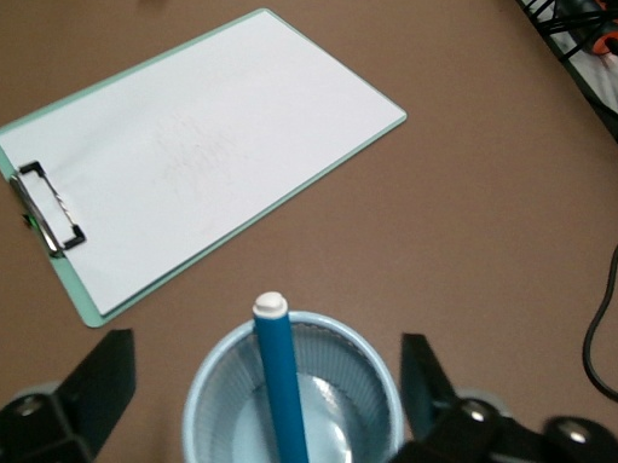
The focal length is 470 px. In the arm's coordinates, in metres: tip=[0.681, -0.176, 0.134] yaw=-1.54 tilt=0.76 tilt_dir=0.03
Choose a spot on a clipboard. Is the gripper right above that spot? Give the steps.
Clipboard: pixel (139, 172)
Going straight down, the gripper lands at: (277, 381)
Gap right in the picture ≈ -0.120 m
Gap up in the picture ≈ 0.183 m
Picture right, in the arm's axes = (cos(yaw), sin(yaw)) = (cos(-1.54), sin(-1.54)) = (0.031, -1.000)
Picture up, in the arm's axes = (-sin(yaw), cos(yaw)) = (1.000, 0.031)
Move = gap right × picture right + gap up × picture up = -0.120 × (0.031, -1.000) + 0.183 × (1.000, 0.031) = (0.179, 0.126) m
Goal = tip + move = (0.681, -0.176) + (0.179, 0.126) = (0.860, -0.050) m
Distance to move = √(0.179² + 0.126²) = 0.219 m
Lined up (within 0.02 m)? 0.219 ≥ 0.02, so no
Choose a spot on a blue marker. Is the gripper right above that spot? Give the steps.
Blue marker: pixel (271, 308)
Going straight down, the gripper lands at: (277, 381)
Gap right in the picture ≈ -0.002 m
Gap up in the picture ≈ 0.022 m
Picture right, in the arm's axes = (cos(yaw), sin(yaw)) = (cos(-1.54), sin(-1.54)) = (0.031, -1.000)
Picture up, in the arm's axes = (-sin(yaw), cos(yaw)) = (1.000, 0.031)
Move = gap right × picture right + gap up × picture up = -0.002 × (0.031, -1.000) + 0.022 × (1.000, 0.031) = (0.022, 0.003) m
Goal = tip + move = (0.681, -0.176) + (0.022, 0.003) = (0.703, -0.173) m
Distance to move = √(0.022² + 0.003²) = 0.022 m
Lined up (within 0.02 m)? 0.022 ≥ 0.02, so no
